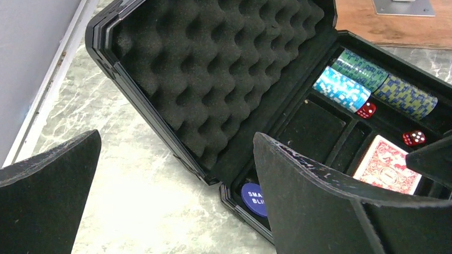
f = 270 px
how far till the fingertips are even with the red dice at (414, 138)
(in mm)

117 mm

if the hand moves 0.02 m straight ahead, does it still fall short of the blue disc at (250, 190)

yes

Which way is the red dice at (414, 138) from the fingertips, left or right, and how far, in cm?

31.5 cm right

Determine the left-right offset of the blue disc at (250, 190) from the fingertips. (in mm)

85 mm right

